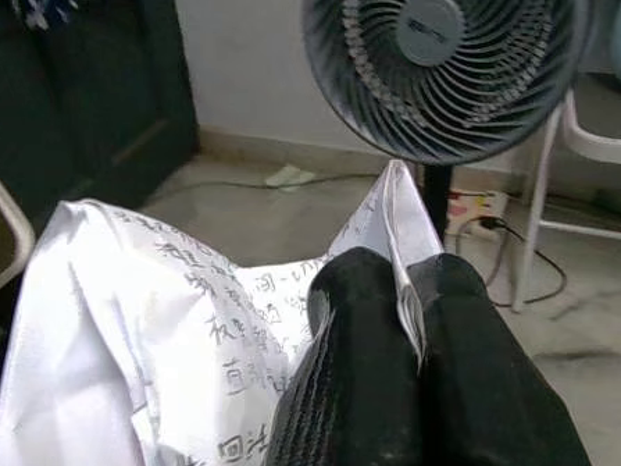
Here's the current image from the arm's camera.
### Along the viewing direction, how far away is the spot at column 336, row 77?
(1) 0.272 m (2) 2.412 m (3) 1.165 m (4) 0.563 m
(4) 0.563 m

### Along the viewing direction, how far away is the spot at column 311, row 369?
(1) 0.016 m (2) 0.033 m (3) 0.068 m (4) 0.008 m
(3) 0.068 m

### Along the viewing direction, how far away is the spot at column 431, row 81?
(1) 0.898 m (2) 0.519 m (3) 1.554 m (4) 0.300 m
(2) 0.519 m

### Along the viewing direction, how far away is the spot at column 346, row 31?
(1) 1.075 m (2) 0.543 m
(2) 0.543 m

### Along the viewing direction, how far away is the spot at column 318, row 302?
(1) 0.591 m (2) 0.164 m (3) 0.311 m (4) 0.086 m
(4) 0.086 m

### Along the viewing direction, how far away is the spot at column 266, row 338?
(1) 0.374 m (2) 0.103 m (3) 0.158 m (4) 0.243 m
(2) 0.103 m

